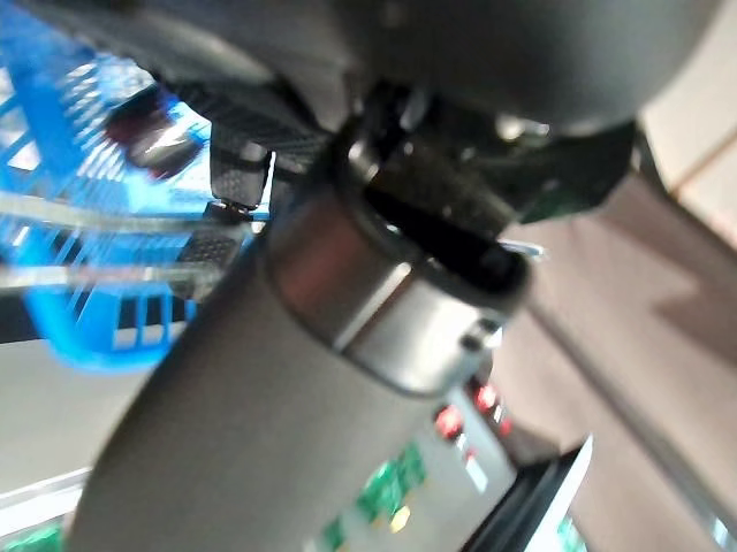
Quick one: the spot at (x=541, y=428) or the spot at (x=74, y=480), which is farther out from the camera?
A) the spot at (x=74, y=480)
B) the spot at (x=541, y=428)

B

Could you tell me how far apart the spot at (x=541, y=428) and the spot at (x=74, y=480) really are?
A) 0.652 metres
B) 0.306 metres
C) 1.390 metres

C

